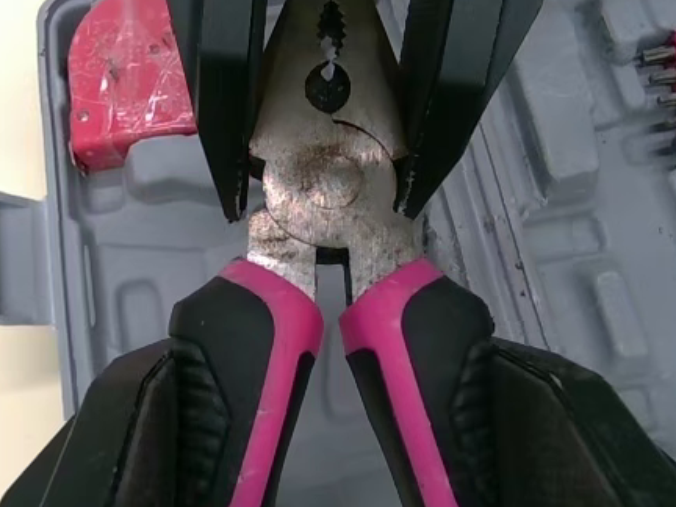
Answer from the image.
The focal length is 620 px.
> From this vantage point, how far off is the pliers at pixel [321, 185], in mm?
97 millimetres
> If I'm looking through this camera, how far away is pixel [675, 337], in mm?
186 millimetres
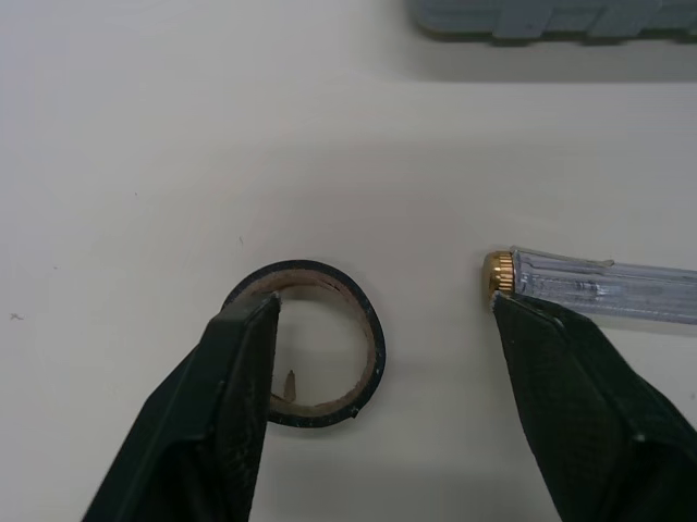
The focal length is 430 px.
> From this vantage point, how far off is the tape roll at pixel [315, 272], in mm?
109 millimetres
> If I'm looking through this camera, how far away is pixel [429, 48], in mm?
126 millimetres
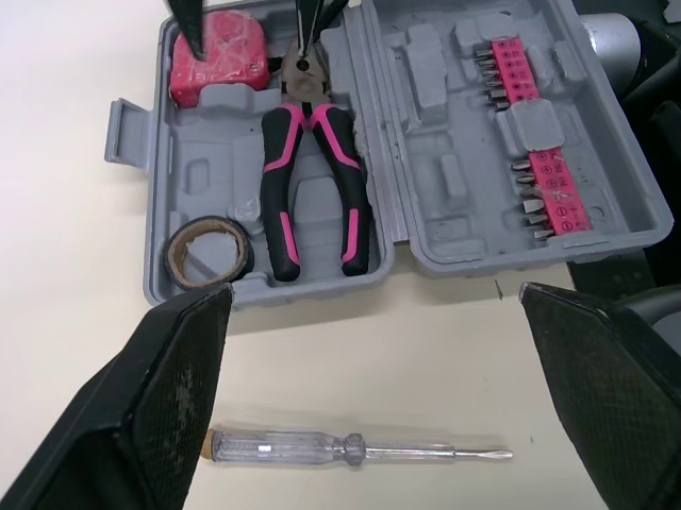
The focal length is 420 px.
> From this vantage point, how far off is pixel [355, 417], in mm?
190 millimetres
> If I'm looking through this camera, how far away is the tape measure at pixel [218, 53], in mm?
250 millimetres
